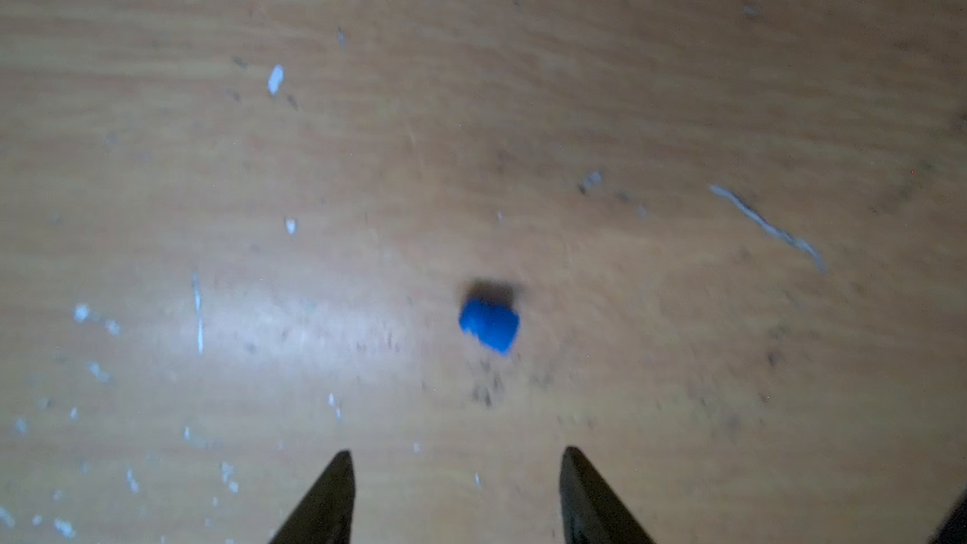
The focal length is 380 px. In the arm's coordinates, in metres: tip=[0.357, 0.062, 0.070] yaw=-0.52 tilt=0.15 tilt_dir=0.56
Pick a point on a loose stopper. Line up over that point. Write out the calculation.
Loose stopper: at (488, 323)
Where the gripper would land: (440, 337)
Offset right in the image ≈ 0.017 m
Offset up in the image ≈ 0.011 m
Image right, in the arm's axes = (cos(yaw), sin(yaw)) = (cos(-0.52), sin(-0.52)) = (0.868, -0.497)
Image up, in the arm's axes = (-sin(yaw), cos(yaw)) = (0.497, 0.868)
Move = offset right * image right + offset up * image up = 0.017 * (0.868, -0.497) + 0.011 * (0.497, 0.868) = (0.020, 0.001) m
New position = tip + move = (0.357, 0.062) + (0.020, 0.001) = (0.377, 0.063) m
Distance to move = sqrt(0.020^2 + 0.001^2) = 0.02002 m
Lined up to begin with (within 0.02 m)? 0.02002 >= 0.02, so no
